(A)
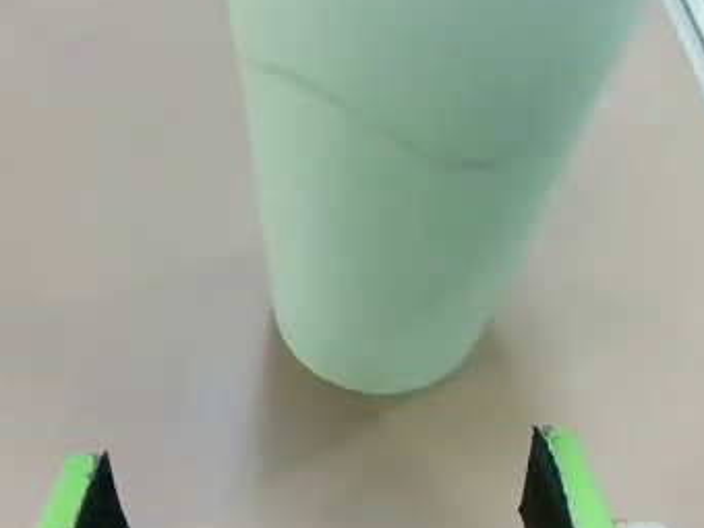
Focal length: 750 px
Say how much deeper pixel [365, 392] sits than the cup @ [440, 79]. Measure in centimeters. The gap is 10.1 cm.
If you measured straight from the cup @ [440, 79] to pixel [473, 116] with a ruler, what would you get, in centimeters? Around 1.1 cm, point to point.
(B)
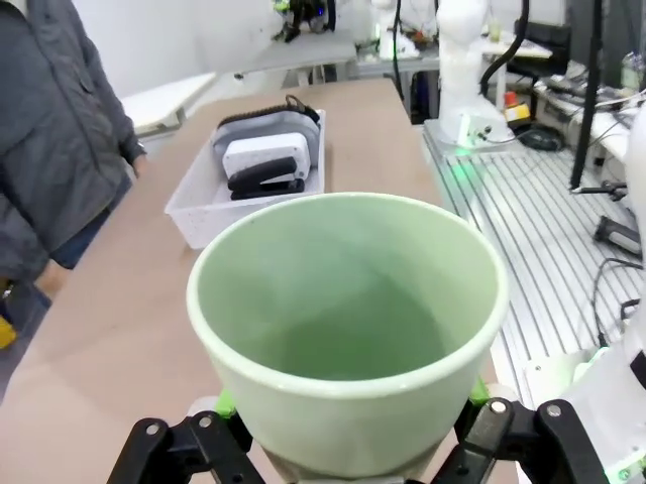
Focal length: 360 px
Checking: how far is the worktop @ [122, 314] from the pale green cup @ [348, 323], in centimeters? Around 39.4 cm.
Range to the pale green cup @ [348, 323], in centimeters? It's 14.5 cm away.
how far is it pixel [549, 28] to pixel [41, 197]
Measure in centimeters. roughly 300.2 cm
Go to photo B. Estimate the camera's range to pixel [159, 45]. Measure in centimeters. About 249.0 cm from the camera.
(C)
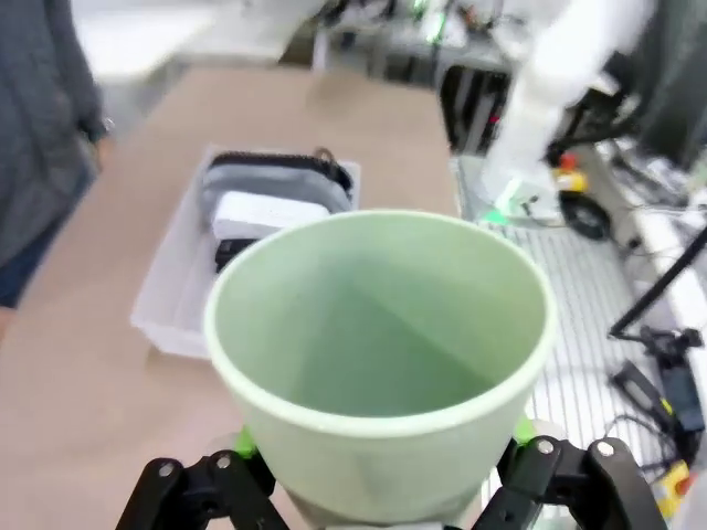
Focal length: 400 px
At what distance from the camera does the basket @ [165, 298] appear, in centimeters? I'd say 40.4 cm.
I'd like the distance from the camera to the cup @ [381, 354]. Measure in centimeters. Around 14.2 cm.
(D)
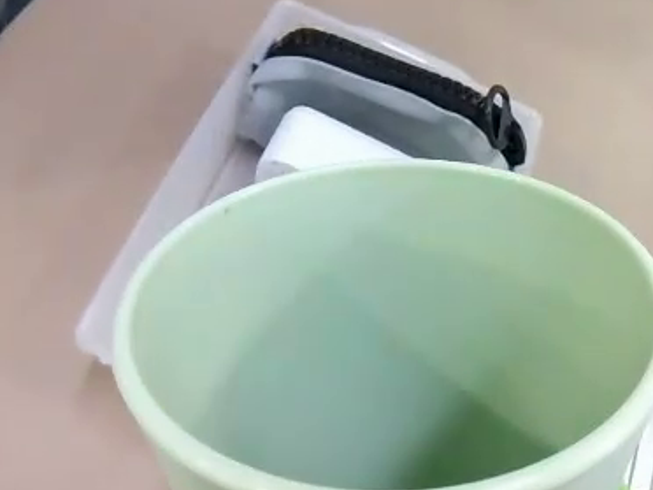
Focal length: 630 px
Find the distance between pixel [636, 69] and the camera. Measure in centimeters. That's 63.1 cm.
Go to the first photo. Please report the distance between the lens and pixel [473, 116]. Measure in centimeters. Pixel [473, 116] sits about 12.2 cm away.
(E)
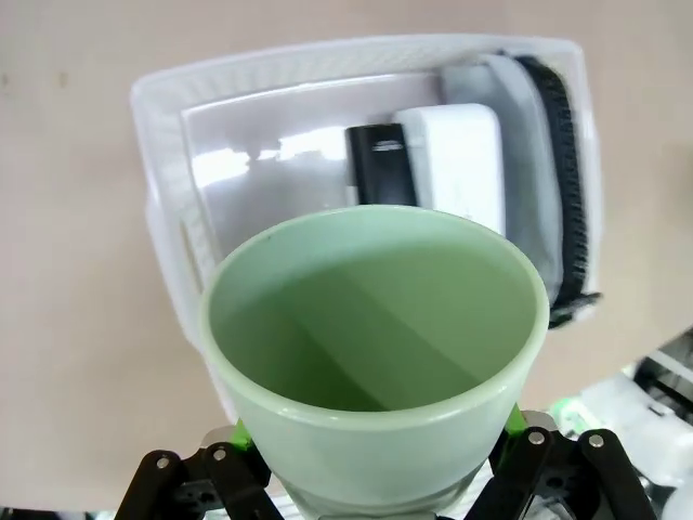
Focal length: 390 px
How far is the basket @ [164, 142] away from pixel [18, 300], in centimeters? I'd say 18.6 cm.
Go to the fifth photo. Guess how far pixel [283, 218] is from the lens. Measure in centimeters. Roughly 27.7 cm.
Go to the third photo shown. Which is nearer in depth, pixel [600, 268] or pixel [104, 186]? Going with pixel [104, 186].
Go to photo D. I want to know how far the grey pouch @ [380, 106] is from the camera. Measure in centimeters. I'd say 39.6 cm.
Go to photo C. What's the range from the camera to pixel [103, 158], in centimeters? That's 58.7 cm.
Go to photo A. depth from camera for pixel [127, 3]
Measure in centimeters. It's about 32.3 cm away.
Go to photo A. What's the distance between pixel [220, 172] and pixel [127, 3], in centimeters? Best guess: 12.2 cm.
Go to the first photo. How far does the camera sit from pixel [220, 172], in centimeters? Looks like 26.3 cm.
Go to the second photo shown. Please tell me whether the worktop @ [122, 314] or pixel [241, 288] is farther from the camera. That would be the worktop @ [122, 314].
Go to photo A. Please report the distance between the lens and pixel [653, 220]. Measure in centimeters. Roughly 26.4 cm.
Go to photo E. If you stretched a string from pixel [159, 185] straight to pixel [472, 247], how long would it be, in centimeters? I get 17.6 cm.
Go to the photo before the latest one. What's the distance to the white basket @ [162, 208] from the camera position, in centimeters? The depth is 35.8 cm.
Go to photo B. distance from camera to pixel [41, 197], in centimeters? Roughly 49.2 cm.
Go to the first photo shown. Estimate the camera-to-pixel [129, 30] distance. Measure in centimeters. 31.0 cm.
